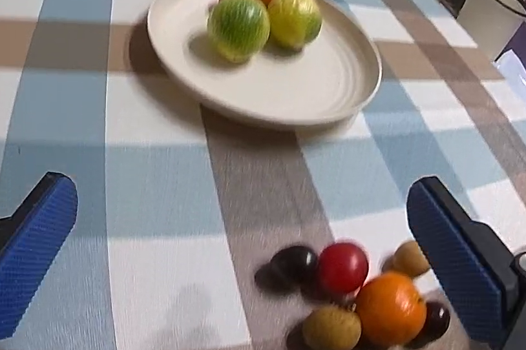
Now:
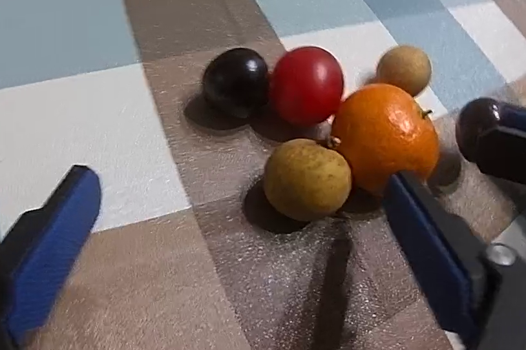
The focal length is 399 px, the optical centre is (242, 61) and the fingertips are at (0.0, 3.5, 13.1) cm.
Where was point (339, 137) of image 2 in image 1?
[359, 305]
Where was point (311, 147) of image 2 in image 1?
[339, 311]
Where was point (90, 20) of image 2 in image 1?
[187, 191]
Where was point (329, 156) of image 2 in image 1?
[349, 317]
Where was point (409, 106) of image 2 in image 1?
[410, 292]
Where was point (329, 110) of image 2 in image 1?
[356, 286]
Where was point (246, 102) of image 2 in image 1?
[299, 281]
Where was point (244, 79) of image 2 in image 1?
[300, 266]
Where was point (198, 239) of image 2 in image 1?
out of view
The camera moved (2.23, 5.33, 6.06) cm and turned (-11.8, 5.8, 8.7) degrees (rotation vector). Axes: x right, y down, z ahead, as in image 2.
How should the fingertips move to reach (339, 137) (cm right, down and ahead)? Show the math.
In image 1: (359, 305)
Lens distortion: too large to triangulate
Depth by eye ≈ 12.7 cm
Right of the camera = (x - centre x) · depth / focal length = (339 - 242) · 12.7 / 399 = 3.1 cm
Down from the camera = (y - centre y) · depth / focal length = (137 - 61) · 12.7 / 399 = 2.4 cm
From the fingertips = (right, down, depth) - fingertips = (3.1, 2.4, 12.7) - (0.0, 3.5, 13.1) = (3.1, -1.1, -0.4) cm
Between the fingers? maybe
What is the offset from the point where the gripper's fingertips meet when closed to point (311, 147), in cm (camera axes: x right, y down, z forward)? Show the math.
In image 1: (339, 311)
Lens distortion: too large to triangulate
Depth by eye ≈ 12.0 cm
Right of the camera ≈ 2.2 cm
Down from the camera ≈ 2.7 cm
From the fingertips = (right, down, depth) - fingertips = (2.2, 2.7, 12.0) - (0.0, 3.5, 13.1) = (2.2, -0.8, -1.1) cm
Between the fingers? maybe
